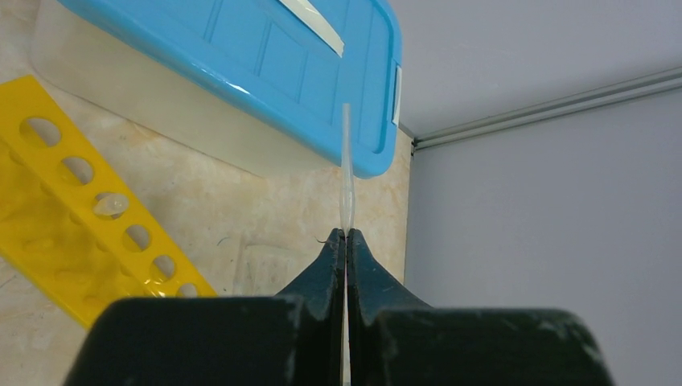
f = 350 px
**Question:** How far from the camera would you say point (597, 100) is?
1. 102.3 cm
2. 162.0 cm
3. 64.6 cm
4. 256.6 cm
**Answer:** 3. 64.6 cm

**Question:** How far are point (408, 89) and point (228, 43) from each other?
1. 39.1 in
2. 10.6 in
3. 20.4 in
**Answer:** 3. 20.4 in

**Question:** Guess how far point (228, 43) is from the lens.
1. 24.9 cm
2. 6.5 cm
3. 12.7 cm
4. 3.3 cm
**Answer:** 1. 24.9 cm

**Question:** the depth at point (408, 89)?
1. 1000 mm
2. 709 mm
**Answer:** 2. 709 mm

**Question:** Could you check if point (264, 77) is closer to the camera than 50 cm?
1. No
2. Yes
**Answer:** 2. Yes

